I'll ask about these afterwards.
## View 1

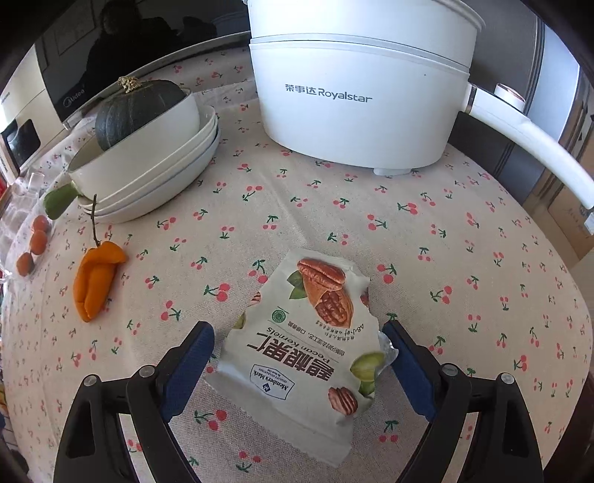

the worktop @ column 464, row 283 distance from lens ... 126 millimetres
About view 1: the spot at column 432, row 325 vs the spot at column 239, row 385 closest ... The spot at column 239, row 385
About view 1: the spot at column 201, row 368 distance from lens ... 93 millimetres
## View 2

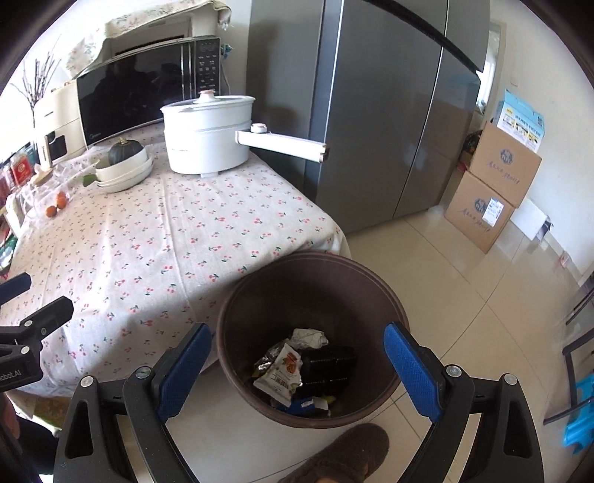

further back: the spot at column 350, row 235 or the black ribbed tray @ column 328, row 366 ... The spot at column 350, row 235
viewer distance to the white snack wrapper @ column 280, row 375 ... 371 millimetres
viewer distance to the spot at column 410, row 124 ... 560 millimetres
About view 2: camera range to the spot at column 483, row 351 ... 539 millimetres
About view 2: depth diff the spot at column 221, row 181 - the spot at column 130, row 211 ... 98 millimetres
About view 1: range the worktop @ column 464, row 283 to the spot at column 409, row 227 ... 58 millimetres
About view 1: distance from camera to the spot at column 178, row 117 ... 141 millimetres
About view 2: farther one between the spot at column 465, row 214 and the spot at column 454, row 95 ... The spot at column 465, row 214
